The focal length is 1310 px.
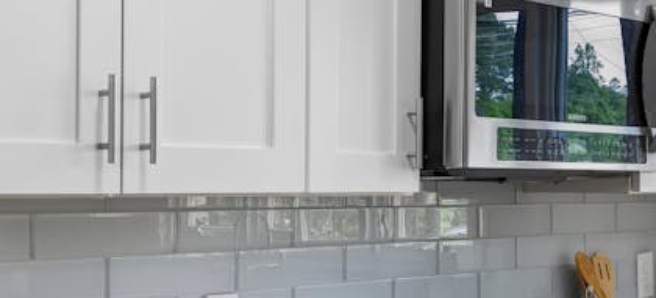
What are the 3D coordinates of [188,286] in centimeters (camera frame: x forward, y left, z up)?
(235, 25, -25)

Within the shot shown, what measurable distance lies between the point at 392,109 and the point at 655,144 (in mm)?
721

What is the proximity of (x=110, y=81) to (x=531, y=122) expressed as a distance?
2.98 feet

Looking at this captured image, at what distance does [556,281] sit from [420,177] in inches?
32.9

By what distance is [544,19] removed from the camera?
2478mm

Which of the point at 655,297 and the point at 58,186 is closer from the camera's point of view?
the point at 58,186

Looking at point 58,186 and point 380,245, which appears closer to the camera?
point 58,186

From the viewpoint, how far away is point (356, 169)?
2.20m

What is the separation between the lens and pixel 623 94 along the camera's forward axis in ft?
8.73

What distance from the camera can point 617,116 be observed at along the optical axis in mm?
2644

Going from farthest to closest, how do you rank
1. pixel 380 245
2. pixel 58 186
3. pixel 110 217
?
pixel 380 245 → pixel 110 217 → pixel 58 186

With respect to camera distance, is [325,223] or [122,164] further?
[325,223]

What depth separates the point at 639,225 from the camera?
344 cm

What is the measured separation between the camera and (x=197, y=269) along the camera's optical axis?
2.37 meters

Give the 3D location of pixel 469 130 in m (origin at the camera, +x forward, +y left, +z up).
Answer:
(2.31, -0.25, 0.03)

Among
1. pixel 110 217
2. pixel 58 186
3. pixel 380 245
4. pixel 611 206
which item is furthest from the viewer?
pixel 611 206

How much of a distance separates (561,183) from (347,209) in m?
0.63

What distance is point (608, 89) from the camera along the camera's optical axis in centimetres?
262

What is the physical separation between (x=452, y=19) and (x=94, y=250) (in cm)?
73

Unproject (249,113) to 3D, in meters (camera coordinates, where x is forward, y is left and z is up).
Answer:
(2.03, 0.12, 0.05)

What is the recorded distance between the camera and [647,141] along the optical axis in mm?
2716

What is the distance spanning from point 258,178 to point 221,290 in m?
0.44

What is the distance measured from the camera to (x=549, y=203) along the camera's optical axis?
3.15 m
